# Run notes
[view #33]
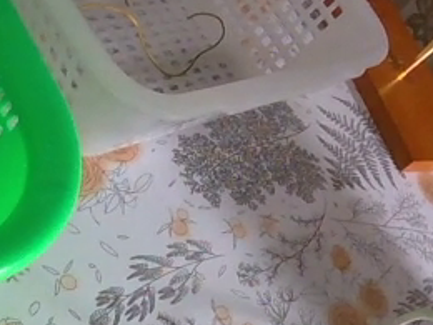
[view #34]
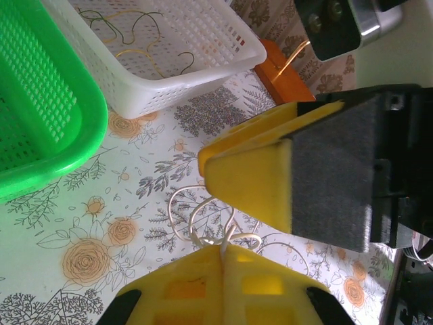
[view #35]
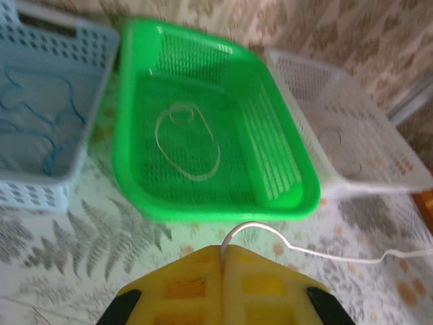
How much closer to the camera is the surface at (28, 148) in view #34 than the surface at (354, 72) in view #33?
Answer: 15.8 cm.
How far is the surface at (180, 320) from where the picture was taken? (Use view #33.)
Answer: Around 37.0 cm.
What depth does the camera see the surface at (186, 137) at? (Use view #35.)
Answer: Around 44.5 cm.
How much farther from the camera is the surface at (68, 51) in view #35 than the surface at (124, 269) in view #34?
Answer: 16.9 cm.
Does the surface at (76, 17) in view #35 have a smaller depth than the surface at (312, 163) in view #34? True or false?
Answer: False.
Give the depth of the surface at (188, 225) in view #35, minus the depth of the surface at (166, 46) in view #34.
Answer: -10.3 cm.
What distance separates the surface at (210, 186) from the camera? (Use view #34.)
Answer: Around 10.9 cm.
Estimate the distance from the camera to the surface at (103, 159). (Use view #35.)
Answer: Around 36.5 cm.
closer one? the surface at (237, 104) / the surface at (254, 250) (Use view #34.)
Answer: The surface at (254, 250).
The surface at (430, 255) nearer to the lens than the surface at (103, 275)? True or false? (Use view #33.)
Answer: False.
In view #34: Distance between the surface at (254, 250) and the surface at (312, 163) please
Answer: Around 27.0 cm.
